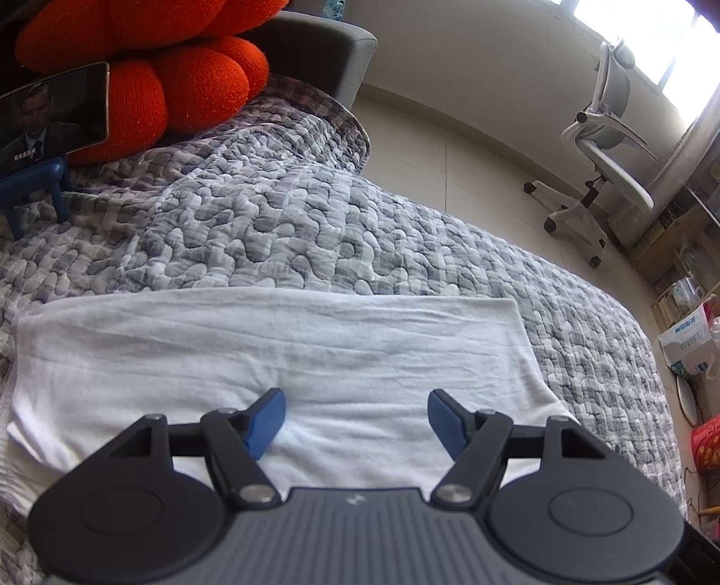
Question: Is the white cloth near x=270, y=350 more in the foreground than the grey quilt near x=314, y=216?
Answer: Yep

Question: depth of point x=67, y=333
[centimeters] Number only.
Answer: 13.4

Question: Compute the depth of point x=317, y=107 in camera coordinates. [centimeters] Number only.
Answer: 44.4

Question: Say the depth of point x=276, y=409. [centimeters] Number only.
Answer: 12.2

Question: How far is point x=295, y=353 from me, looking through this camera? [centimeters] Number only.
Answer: 17.4

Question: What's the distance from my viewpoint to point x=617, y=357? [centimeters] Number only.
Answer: 28.8

